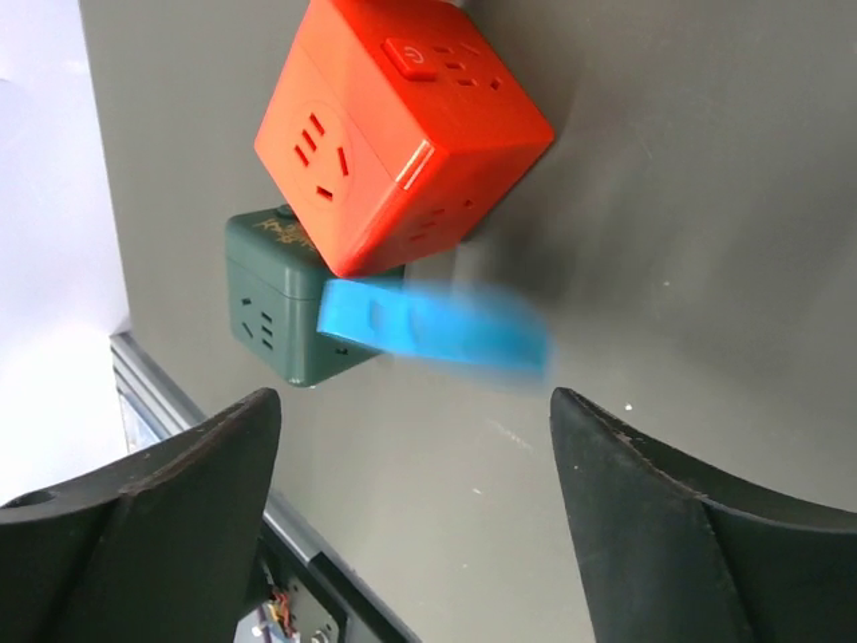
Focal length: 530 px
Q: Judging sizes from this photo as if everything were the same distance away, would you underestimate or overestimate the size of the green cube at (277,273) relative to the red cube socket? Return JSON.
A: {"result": "underestimate"}
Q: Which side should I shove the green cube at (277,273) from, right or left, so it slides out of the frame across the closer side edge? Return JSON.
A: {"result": "right"}
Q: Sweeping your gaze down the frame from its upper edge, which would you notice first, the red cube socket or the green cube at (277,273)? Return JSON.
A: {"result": "the red cube socket"}
